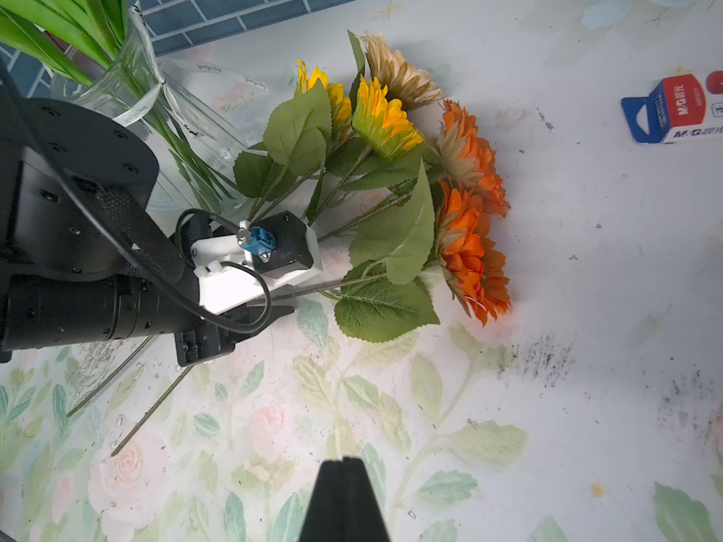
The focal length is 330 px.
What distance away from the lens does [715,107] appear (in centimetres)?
28.1

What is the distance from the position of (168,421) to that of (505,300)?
1.163 feet

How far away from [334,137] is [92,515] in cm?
46.0

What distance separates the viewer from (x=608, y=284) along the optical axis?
27.2 centimetres

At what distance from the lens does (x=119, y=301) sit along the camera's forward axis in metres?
0.191

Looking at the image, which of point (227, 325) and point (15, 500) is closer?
point (227, 325)

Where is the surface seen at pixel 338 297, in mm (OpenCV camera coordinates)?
(-23, 25, 320)

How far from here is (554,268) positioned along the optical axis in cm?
28.7

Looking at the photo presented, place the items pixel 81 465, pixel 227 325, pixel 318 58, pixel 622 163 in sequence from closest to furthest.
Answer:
pixel 227 325
pixel 622 163
pixel 81 465
pixel 318 58

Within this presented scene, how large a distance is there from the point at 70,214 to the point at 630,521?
358 millimetres

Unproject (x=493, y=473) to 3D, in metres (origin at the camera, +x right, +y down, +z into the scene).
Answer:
(0.096, 0.139, 0.249)

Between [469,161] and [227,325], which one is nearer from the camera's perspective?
[227,325]

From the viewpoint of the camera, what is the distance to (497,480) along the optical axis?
0.810 feet

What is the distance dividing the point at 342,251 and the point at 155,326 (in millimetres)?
186

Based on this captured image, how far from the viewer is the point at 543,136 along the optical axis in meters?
0.330

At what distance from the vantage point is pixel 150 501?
0.316 meters

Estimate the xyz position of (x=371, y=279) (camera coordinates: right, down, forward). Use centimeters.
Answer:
(0.8, 0.8, 30.2)

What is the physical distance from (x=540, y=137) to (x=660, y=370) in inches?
7.98

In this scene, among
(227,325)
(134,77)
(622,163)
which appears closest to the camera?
(227,325)

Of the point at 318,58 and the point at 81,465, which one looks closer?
the point at 81,465

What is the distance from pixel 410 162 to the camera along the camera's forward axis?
1.033 ft

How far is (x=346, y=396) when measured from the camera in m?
0.297

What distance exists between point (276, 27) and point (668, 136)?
1.646ft
